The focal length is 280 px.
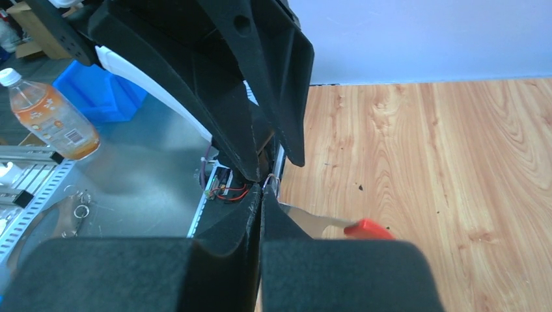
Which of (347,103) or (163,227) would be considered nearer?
(163,227)

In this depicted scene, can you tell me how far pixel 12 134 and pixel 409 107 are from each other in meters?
2.900

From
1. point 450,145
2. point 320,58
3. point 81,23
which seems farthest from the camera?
point 320,58

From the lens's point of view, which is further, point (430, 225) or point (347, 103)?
point (347, 103)

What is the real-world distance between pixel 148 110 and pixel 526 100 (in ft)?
2.538

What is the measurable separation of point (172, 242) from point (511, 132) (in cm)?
57.8

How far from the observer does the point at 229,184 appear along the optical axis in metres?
0.491

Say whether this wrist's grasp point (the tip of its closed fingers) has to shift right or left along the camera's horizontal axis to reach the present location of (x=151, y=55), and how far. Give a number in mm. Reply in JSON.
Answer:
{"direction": "left", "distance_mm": 57}

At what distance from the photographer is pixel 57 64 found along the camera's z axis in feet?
9.430

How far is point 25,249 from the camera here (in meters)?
0.488

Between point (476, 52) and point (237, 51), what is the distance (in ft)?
2.009

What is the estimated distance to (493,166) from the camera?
0.419 meters

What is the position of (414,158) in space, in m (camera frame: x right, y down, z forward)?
(0.230, 0.008, 0.455)

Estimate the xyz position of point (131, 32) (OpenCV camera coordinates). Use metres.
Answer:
(-0.069, -0.059, 0.135)

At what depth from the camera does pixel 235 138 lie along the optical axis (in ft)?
0.558

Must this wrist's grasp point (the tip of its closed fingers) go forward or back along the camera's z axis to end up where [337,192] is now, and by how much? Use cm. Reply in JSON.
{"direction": "forward", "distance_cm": 29.6}

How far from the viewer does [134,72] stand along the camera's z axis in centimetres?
37.9

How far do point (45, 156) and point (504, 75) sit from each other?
99.9cm

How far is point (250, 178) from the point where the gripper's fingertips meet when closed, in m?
0.027

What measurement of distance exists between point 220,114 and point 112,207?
45.3 centimetres

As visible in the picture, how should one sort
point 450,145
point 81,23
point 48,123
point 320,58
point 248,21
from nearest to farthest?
point 248,21 → point 81,23 → point 450,145 → point 48,123 → point 320,58

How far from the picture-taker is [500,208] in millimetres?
380

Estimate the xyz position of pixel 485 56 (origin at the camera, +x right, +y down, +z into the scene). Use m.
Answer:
(0.423, -0.195, 0.554)

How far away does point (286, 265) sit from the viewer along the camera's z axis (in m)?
0.031

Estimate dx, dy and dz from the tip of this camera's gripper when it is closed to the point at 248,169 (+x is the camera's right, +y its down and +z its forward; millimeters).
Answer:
(-9, -10, 22)

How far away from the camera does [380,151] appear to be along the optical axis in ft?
1.569
